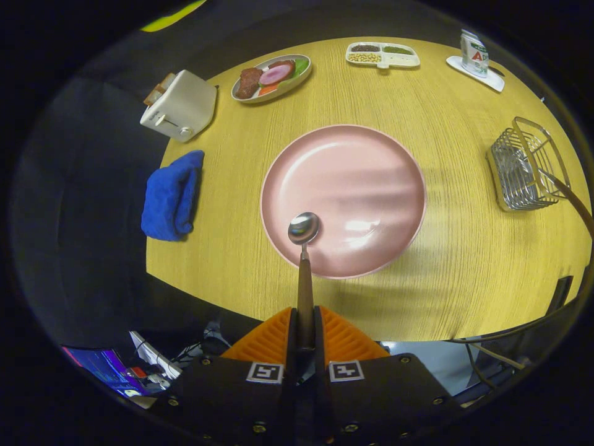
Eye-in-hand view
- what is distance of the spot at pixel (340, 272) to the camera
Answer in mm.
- About 220 millimetres
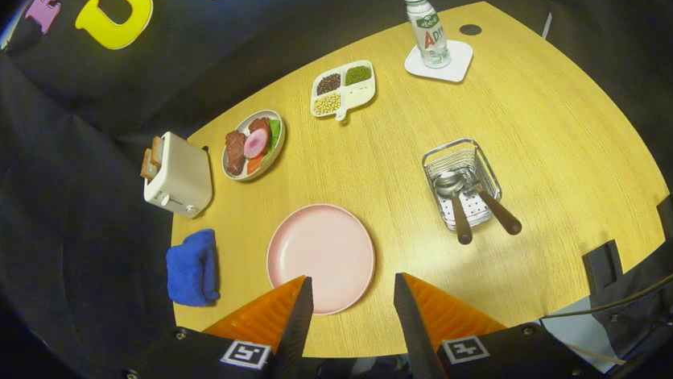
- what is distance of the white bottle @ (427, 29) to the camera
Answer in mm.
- About 384 millimetres
